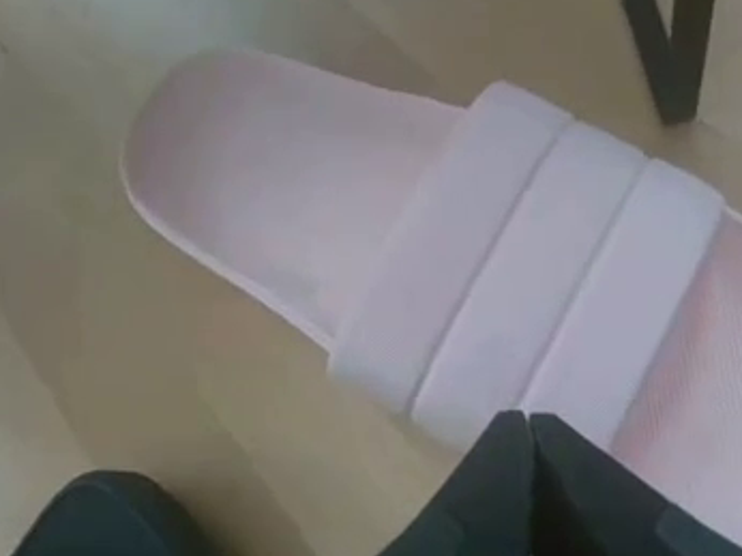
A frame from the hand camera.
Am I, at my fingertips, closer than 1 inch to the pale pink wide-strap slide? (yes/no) no
